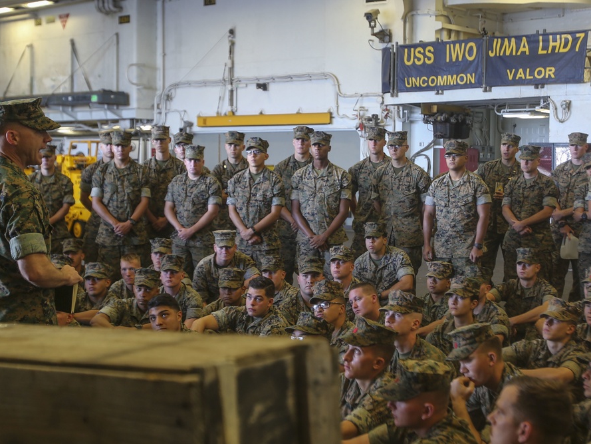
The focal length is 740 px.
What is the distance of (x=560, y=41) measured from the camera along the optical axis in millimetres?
9931

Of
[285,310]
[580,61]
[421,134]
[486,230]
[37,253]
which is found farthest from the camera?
[421,134]

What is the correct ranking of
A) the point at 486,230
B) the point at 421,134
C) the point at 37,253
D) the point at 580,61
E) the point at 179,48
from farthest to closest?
the point at 179,48, the point at 421,134, the point at 580,61, the point at 486,230, the point at 37,253

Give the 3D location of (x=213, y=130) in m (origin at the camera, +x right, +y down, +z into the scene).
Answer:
(-1.59, -1.78, 14.30)

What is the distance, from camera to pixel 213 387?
2.81 ft

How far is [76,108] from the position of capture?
15722 mm

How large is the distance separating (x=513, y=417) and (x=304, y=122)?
11138 mm

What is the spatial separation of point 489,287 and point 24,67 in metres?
13.6

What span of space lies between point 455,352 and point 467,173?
3224 mm

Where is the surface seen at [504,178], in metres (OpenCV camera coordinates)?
(2.04, -0.43, 7.25)

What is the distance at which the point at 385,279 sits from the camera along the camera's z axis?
6.00 m

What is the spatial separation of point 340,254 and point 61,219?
3.81 meters

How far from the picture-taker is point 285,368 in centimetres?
95

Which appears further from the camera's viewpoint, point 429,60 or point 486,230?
point 429,60

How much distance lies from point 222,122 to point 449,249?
8.27 meters

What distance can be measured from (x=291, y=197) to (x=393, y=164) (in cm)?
100

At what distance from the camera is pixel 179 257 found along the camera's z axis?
5.79 metres

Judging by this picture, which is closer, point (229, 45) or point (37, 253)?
point (37, 253)

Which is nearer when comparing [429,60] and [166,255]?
[166,255]

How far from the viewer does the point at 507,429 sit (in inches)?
88.4

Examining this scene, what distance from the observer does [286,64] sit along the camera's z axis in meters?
13.4

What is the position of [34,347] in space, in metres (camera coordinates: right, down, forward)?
(-0.36, 0.17, 1.02)

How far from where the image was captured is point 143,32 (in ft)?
48.3
